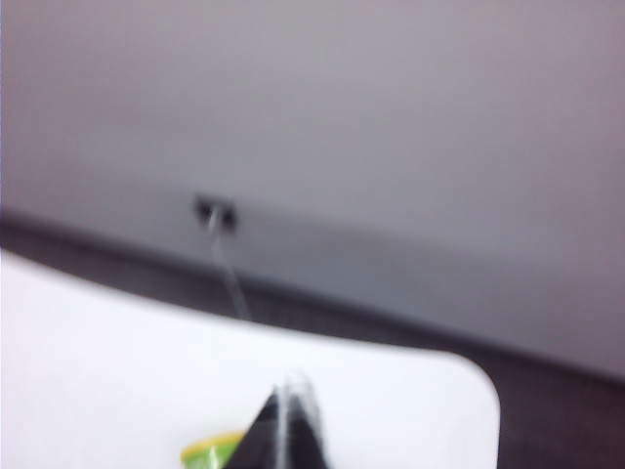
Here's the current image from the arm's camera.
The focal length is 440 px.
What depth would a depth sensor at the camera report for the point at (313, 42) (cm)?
About 54.3cm
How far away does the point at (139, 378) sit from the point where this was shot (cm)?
About 45.0cm
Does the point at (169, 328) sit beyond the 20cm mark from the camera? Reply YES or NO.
YES
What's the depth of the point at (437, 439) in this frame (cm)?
About 41.0cm
